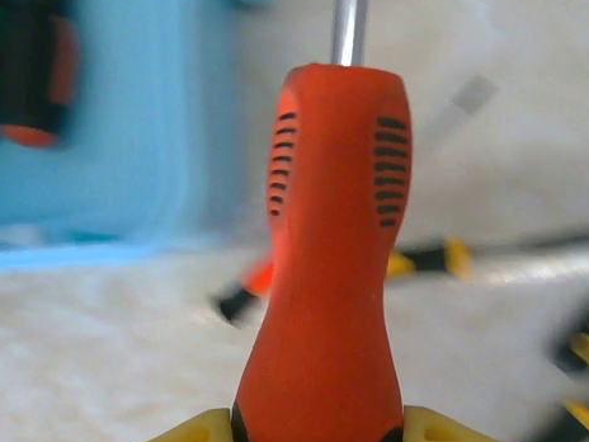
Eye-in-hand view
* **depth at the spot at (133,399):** 9 in.
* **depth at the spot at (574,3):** 8 in.
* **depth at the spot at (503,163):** 8 in.
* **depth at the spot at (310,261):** 3 in.
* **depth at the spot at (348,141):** 3 in.
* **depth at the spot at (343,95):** 3 in.
